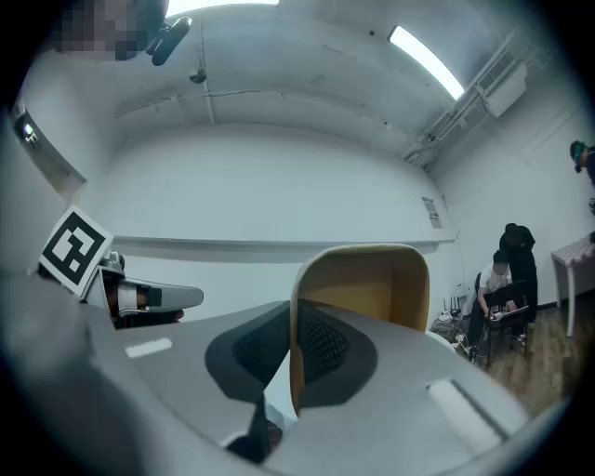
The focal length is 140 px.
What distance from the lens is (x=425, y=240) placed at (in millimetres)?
1497

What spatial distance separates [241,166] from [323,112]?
51.32 inches

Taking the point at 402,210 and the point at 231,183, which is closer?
the point at 231,183

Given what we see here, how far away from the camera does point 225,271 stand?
3.734ft

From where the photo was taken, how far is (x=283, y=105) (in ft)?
4.578

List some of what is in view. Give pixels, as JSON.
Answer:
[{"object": "yellow container", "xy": [372, 284]}]

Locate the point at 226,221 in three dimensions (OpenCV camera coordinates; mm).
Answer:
(-626, -122, 1141)

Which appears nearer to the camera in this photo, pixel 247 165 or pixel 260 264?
pixel 260 264

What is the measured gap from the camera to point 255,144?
1497 millimetres

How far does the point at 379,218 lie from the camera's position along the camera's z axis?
4.759 ft

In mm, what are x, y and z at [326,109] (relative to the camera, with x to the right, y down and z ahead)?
(372, -1652, 1446)

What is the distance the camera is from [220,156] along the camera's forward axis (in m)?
1.359

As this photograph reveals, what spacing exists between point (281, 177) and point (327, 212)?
60.5cm

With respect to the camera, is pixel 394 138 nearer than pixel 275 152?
No

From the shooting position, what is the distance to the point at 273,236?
116.8 centimetres

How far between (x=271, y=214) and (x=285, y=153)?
32.77 inches

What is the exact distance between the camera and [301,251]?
1.338 meters

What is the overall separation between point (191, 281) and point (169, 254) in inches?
14.61
